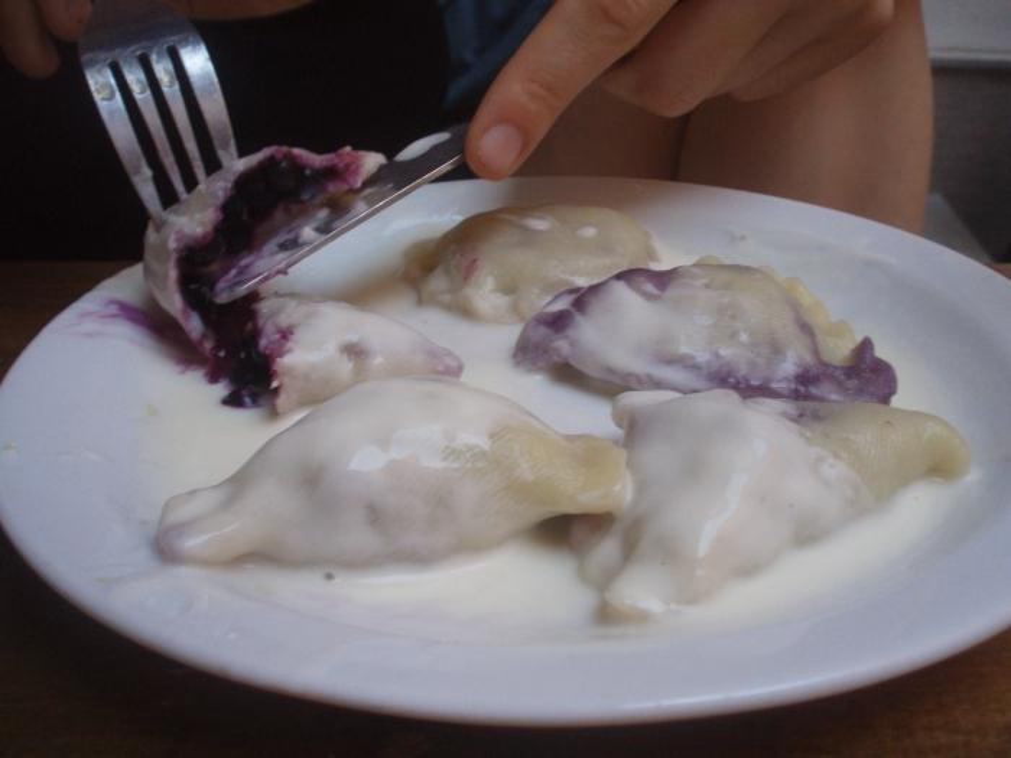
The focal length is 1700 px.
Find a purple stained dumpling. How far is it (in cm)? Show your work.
Position in the image: (705, 335)
Endpoints: (532, 318), (893, 370)
Size in pixels = √((893 − 532)² + (370 − 318)²) = 365 px
Actual size ≈ 7.5 cm
Depth = focal length × actual size / size in pixels = 1700 × 7.5 / 365 = 34.9 cm
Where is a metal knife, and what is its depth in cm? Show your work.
Position in the image: (347, 212)
Endpoints: (214, 296), (465, 134)
Size in pixels = √((465 − 214)² + (296 − 134)²) = 299 px
Actual size ≈ 6.4 cm
Depth = focal length × actual size / size in pixels = 1700 × 6.4 / 299 = 36.4 cm
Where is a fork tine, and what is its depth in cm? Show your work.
Position in the image: (126, 130)
Endpoints: (94, 67), (158, 217)
Size in pixels = √((158 − 94)² + (217 − 67)²) = 163 px
Actual size ≈ 3.5 cm
Depth = focal length × actual size / size in pixels = 1700 × 3.5 / 163 = 36.5 cm
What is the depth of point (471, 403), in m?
0.305
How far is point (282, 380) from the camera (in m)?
0.336
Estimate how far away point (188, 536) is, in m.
0.285
